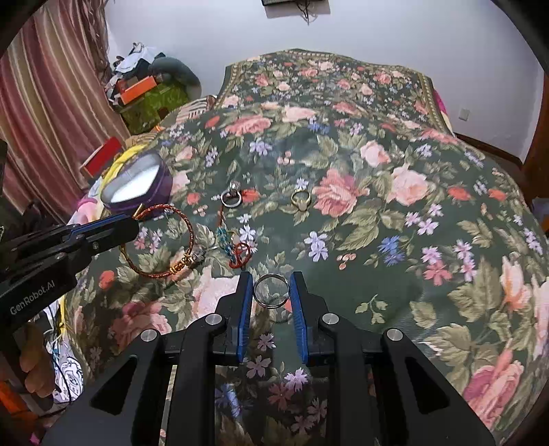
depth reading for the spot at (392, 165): 18.0 cm
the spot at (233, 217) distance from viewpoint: 19.9 cm
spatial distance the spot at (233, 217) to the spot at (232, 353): 14.6 cm
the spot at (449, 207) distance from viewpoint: 11.0 cm
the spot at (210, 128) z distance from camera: 29.4 cm
